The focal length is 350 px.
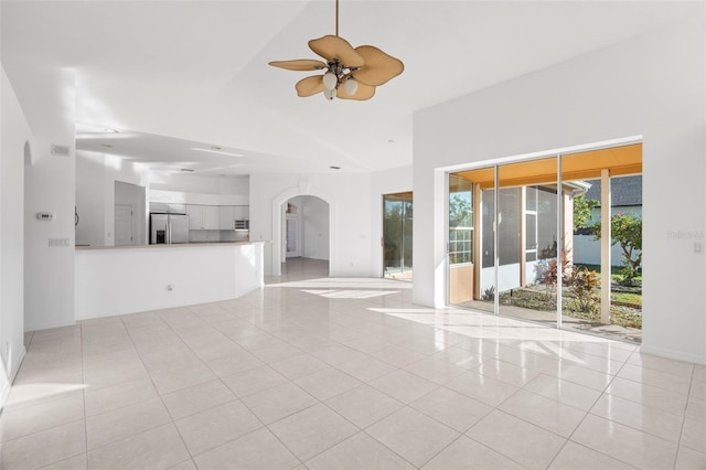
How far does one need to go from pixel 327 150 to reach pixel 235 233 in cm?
470

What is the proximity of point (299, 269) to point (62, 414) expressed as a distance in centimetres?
894

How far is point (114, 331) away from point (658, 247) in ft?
20.7

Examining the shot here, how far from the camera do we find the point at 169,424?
7.53ft

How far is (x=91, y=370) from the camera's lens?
3.20m

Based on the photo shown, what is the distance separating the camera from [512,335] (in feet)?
14.1

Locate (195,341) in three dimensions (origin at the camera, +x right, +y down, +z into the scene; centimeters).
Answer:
(-182, 123, 402)

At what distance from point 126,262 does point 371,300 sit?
4.06m

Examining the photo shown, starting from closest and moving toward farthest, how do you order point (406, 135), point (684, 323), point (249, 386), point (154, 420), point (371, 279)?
point (154, 420), point (249, 386), point (684, 323), point (406, 135), point (371, 279)

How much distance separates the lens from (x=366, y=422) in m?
2.32

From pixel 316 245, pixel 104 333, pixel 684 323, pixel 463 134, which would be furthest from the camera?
pixel 316 245

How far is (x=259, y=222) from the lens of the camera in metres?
10.0

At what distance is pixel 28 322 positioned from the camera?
433 centimetres

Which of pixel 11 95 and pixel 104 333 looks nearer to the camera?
pixel 11 95

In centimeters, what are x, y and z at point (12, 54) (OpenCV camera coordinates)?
(-398, -211, 407)

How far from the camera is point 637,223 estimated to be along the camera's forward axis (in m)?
4.26

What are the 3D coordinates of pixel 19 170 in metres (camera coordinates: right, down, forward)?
(-3.01, -0.58, 3.13)

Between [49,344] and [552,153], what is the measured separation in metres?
6.43

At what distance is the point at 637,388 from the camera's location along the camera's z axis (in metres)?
2.84

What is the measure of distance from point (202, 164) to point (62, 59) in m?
4.45

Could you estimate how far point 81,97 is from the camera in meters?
5.29

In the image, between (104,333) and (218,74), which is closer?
(104,333)

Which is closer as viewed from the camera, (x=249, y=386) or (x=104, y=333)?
(x=249, y=386)
